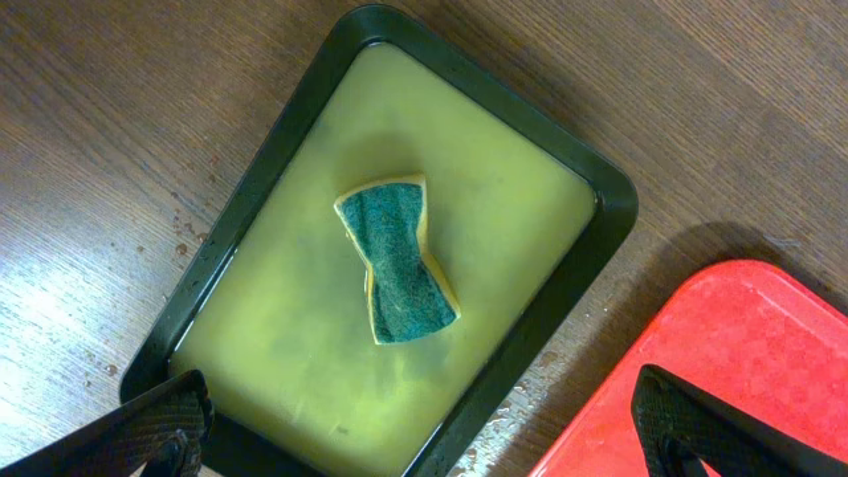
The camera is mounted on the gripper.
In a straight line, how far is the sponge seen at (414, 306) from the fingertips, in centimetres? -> Around 15.1 cm to the sponge seen at (414, 306).
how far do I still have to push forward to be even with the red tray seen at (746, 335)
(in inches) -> The red tray seen at (746, 335) is 6.1 in ahead.
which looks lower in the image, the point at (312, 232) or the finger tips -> The finger tips are lower in the image.
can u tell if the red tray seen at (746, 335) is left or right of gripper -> I'd say right.
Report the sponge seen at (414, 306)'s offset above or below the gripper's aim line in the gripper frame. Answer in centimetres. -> In the gripper frame, the vertical correction needed to align with the sponge seen at (414, 306) is 7.0 cm down.
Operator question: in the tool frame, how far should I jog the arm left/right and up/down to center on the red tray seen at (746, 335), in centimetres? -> The sideways and vertical offset from the gripper's axis to the red tray seen at (746, 335) is 21.3 cm right and 11.0 cm down.
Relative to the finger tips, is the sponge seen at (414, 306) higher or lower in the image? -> The sponge seen at (414, 306) is higher in the image.
